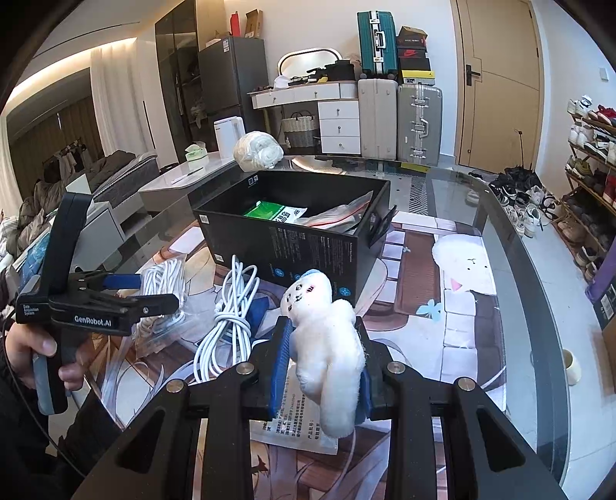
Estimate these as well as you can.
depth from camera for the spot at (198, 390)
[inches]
About 2.7 in from the camera.

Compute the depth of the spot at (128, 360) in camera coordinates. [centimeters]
Close to 16.4 cm.

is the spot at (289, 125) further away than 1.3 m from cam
Yes.

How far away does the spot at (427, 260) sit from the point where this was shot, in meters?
0.244 m, roughly.

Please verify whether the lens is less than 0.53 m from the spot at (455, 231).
Yes.

